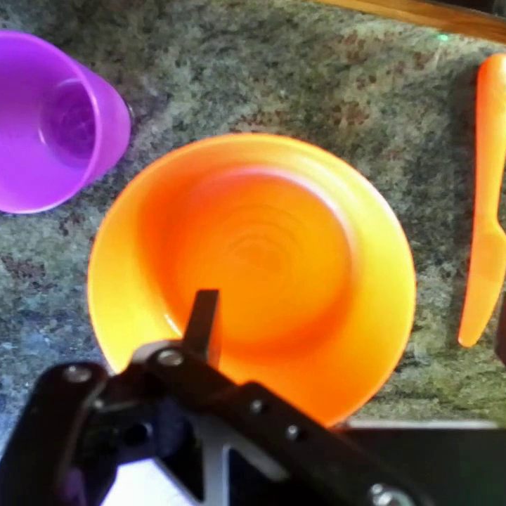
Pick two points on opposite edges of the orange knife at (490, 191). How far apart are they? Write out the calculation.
True size: about 16.6 cm
Endpoints: (480, 336), (501, 54)
Size in the image = sqrt((501 - 480)^2 + (336 - 54)^2) = 283 px
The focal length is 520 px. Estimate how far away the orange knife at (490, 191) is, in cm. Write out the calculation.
Depth = focal length * true size / size in the image = 520 * 16.6 / 283 = 30.5 cm
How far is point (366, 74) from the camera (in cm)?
29.1
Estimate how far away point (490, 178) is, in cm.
29.8
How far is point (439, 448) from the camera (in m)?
0.090
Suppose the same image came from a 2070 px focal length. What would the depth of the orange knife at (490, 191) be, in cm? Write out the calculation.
Depth = focal length * true size / size in the image = 2070 * 16.6 / 283 = 121.4 cm
